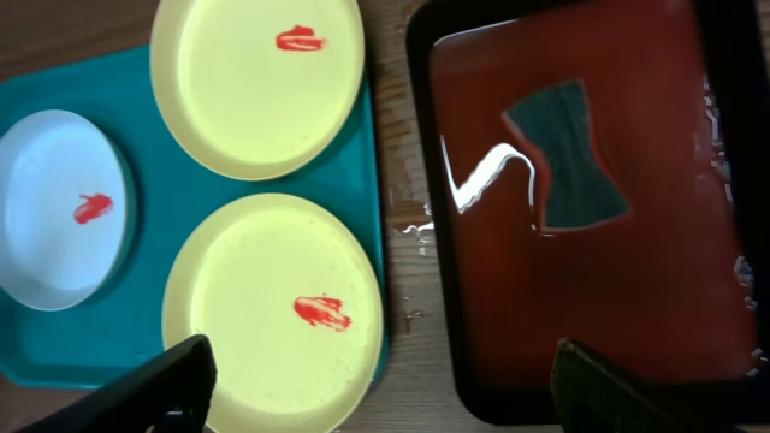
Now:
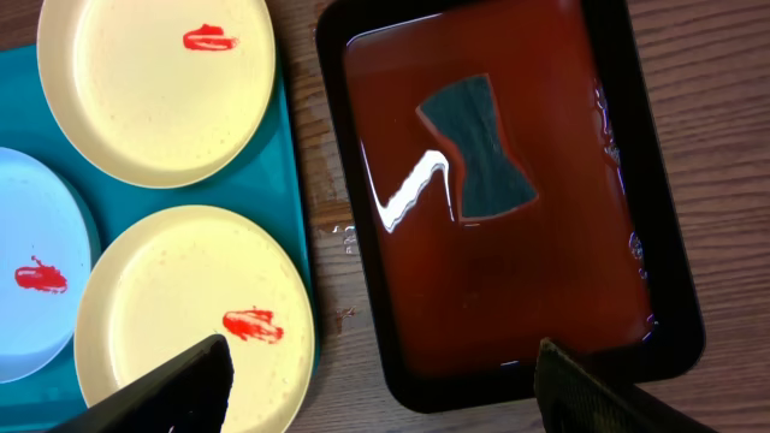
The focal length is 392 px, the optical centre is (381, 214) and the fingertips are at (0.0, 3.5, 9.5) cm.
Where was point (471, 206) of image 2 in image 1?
[555, 216]
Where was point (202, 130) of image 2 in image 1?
[287, 127]
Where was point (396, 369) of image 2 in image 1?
[464, 375]
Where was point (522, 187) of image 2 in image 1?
[613, 199]
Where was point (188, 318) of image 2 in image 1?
[261, 299]
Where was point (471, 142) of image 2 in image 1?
[560, 150]
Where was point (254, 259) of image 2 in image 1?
[327, 248]
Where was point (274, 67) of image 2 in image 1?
[361, 68]
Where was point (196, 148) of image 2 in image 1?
[281, 144]
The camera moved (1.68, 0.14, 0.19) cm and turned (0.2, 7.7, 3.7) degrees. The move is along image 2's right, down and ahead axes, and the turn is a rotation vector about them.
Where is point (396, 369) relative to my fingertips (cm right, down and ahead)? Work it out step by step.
Match in image 1: (464, 375)
Lens distortion: small
Without the rotation = (464, 375) rotated by (-0.2, -7.7, -3.7) degrees = (420, 369)
Disparity in x = 420 - 396 = 24 px
Pixels from centre = 420 - 381 = 39 px
Depth = (focal length * move right - pixels from centre * move ahead) / disparity = (392 * 1.68 - 39 * 0.19) / 24 = (658.56 - 7.41) / 24 = 651.15 / 24 = 27.1 cm
Right of the camera = (x - centre x) * depth / focal length = (396 - 381) * 27.1 / 392 = 1.0 cm
Down from the camera = (y - centre y) * depth / focal length = (369 - 214) * 27.1 / 392 = 10.7 cm
From the fingertips = (right, down, depth) - fingertips = (1.0, 10.7, 27.1) - (0.0, 3.5, 9.5) = (1.0, 7.2, 17.6) cm
Is that point where the fingertips would close? no
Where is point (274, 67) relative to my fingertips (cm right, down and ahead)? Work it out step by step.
Match in image 1: (361, 68)
Lens distortion: small
Without the rotation = (361, 68) rotated by (-0.2, -7.7, -3.7) degrees = (298, 70)
Disparity in x = 298 - 274 = 24 px
Pixels from centre = 298 - 381 = -83 px
Depth = (focal length * move right - pixels from centre * move ahead) / disparity = (392 * 1.68 - (-83) * 0.19) / 24 = (658.56 - (-15.77)) / 24 = 674.33 / 24 = 28.1 cm
Right of the camera = (x - centre x) * depth / focal length = (274 - 381) * 28.1 / 392 = -7.7 cm
Down from the camera = (y - centre y) * depth / focal length = (67 - 214) * 28.1 / 392 = -10.5 cm
From the fingertips = (right, down, depth) - fingertips = (-7.7, -10.5, 28.1) - (0.0, 3.5, 9.5) = (-7.7, -14.0, 18.6) cm
Is that point where the fingertips would close? no
